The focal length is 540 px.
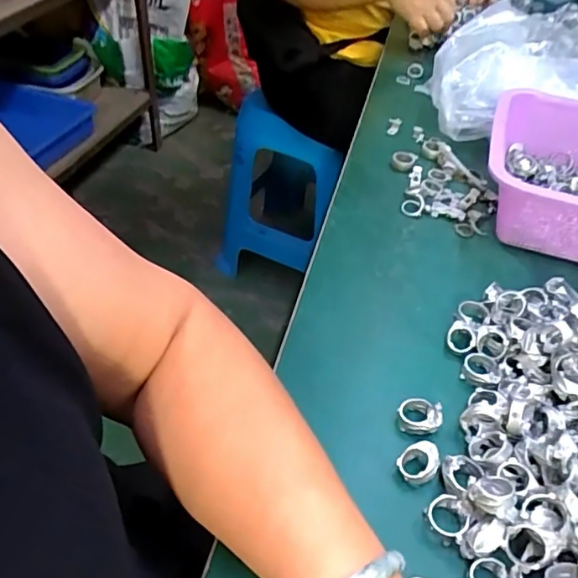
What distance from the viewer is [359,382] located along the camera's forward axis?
1.324ft

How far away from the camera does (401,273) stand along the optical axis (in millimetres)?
482

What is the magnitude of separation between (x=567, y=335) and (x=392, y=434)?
0.487 feet

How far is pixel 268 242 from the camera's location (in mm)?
1414

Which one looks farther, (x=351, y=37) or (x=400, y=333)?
(x=351, y=37)

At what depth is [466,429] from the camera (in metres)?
0.360

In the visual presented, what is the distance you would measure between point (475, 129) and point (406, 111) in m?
0.106

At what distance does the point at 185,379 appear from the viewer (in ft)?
0.965

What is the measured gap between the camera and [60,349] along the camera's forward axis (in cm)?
23.9

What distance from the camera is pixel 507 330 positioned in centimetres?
41.3

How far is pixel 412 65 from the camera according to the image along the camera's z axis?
2.634ft

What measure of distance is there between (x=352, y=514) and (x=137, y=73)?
181.6cm

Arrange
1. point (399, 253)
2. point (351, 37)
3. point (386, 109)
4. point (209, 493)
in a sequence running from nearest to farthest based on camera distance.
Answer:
point (209, 493)
point (399, 253)
point (386, 109)
point (351, 37)

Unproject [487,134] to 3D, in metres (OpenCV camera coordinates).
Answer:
(0.238, -0.184, 0.645)

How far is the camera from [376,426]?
0.368 m

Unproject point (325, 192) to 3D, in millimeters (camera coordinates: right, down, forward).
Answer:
(85, -213, 1225)

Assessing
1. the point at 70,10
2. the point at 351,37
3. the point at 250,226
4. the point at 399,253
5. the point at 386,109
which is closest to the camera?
the point at 399,253

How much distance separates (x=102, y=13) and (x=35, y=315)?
1.742m

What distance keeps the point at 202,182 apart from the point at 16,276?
1.702 meters

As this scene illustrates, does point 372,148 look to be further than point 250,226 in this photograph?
No

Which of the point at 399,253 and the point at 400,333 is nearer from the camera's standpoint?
the point at 400,333

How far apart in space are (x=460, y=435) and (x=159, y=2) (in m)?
1.686

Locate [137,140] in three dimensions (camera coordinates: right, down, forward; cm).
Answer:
(-53.8, -52.6, 204.0)
